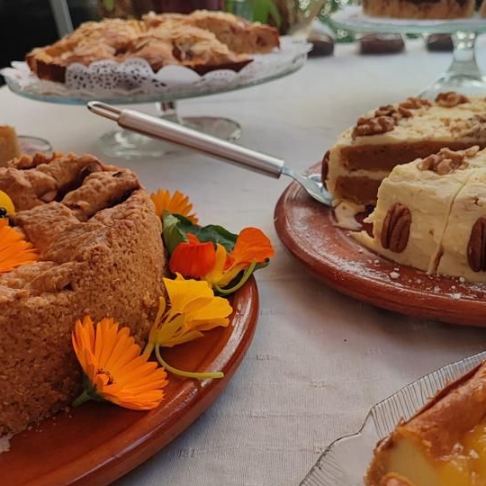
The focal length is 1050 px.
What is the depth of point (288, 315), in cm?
75.1
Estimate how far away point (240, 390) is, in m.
0.68
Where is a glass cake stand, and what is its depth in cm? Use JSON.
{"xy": [161, 101], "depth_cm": 98.8}
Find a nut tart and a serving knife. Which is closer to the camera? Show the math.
Nut tart: pixel (158, 43), depth ~ 103.6 cm
Serving knife: pixel (211, 148), depth ~ 84.9 cm
Depths: 84.9 < 103.6
Closer: serving knife
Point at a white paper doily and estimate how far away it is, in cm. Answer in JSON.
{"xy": [148, 80], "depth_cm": 98.4}
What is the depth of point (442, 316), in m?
0.71
